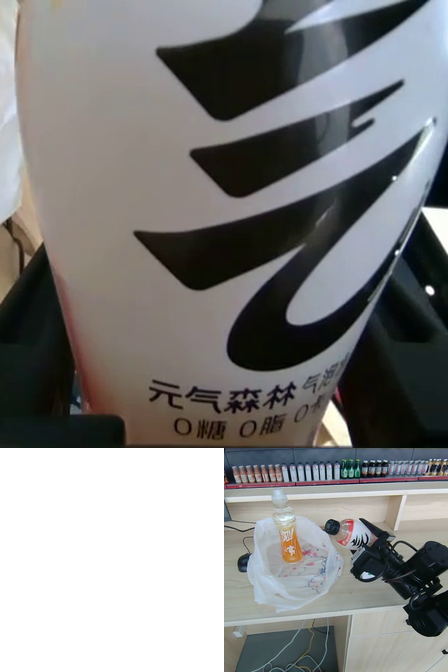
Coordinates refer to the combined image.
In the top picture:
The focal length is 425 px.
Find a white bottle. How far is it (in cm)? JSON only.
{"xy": [246, 193], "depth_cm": 5.4}
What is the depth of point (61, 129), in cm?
5.5
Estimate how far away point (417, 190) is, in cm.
6.1
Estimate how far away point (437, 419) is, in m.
0.06
